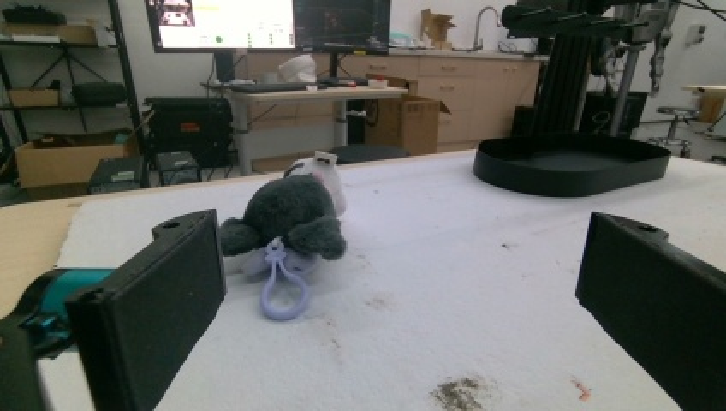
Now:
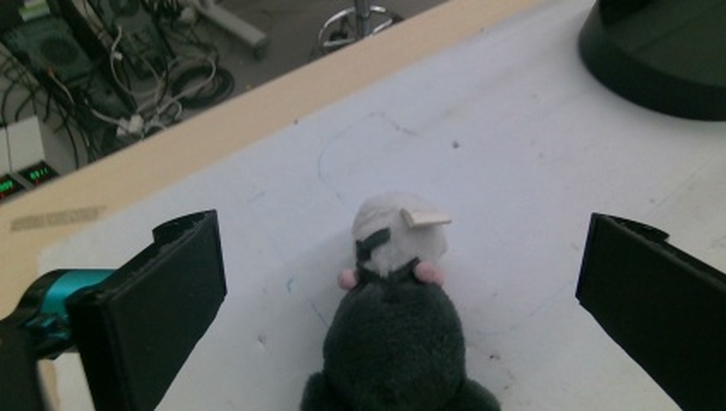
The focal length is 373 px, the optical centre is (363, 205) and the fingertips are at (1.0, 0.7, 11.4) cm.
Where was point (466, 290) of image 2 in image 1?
[355, 234]
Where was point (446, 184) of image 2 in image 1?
[363, 202]
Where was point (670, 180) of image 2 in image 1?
[512, 212]
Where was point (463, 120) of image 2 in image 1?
[386, 184]
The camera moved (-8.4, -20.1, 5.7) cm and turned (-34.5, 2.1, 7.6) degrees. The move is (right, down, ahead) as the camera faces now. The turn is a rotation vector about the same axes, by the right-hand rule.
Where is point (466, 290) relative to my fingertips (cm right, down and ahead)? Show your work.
Match in image 1: (355, 234)
Lens distortion: small
Without the rotation = (355, 234) rotated by (34.5, -2.1, -7.6) degrees = (326, -8)
Shift in y = -8 − 290 = -298 px
Pixels from centre = -8 − 205 = -213 px
Depth = (focal length × move down − pixels from centre × move ahead) / shift = (373 × (-20.1) − (-213) × 5.7) / (-298) = (-7497.3 − (-1214.1)) / (-298) = -6283.2 / (-298) = 21.1 cm
Right of the camera = (x − centre x) × depth / focal length = (466 − 363) × 21.1 / 373 = 5.8 cm
Down from the camera = (y − centre y) × depth / focal length = (290 − 205) × 21.1 / 373 = 4.8 cm
Offset = (right, down, depth) − fingertips = (5.8, 4.8, 21.1) − (1.0, 0.7, 11.4) = (4.8, 4.1, 9.7) cm
Would closing now pinch that exact spot? no
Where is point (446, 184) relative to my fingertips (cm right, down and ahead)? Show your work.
Match in image 1: (363, 202)
Lens distortion: small
Without the rotation = (363, 202) rotated by (34.5, -2.1, -7.6) degrees = (329, -54)
Shift in y = -54 − 184 = -238 px
Pixels from centre = -54 − 205 = -259 px
Depth = (focal length × move down − pixels from centre × move ahead) / shift = (373 × (-20.1) − (-259) × 5.7) / (-238) = (-7497.3 − (-1476.3)) / (-238) = -6021 / (-238) = 25.3 cm
Right of the camera = (x − centre x) × depth / focal length = (446 − 363) × 25.3 / 373 = 5.6 cm
Down from the camera = (y − centre y) × depth / focal length = (184 − 205) × 25.3 / 373 = -1.4 cm
Offset = (right, down, depth) − fingertips = (5.6, -1.4, 25.3) − (1.0, 0.7, 11.4) = (4.6, -2.1, 13.9) cm
Would closing now pinch that exact spot? no
